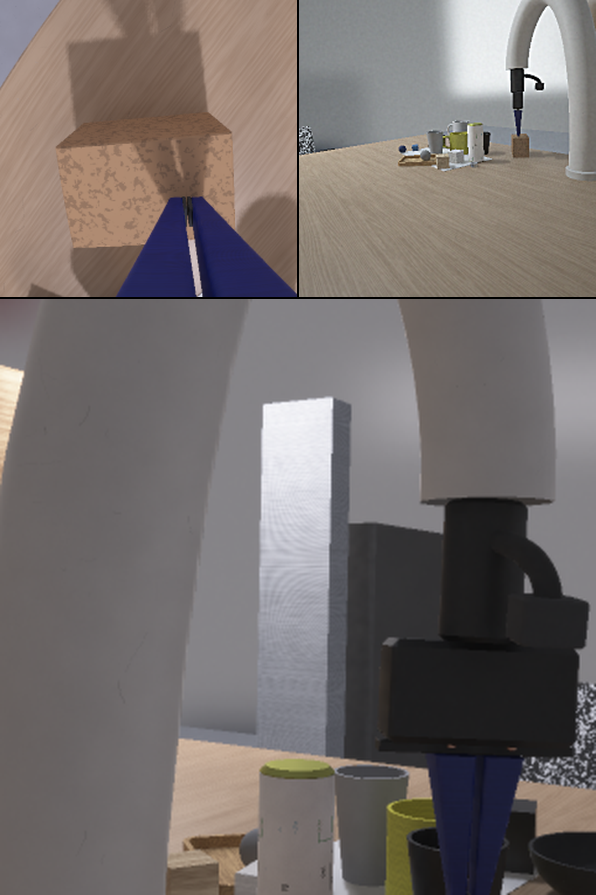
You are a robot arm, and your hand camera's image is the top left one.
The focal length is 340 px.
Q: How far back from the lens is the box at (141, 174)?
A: 165 mm
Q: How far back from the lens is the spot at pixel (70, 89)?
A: 228 mm
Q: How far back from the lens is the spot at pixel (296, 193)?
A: 245 mm
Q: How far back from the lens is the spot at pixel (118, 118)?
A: 233 mm
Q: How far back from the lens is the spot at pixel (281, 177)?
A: 242 mm
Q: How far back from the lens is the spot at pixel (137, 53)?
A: 222 mm
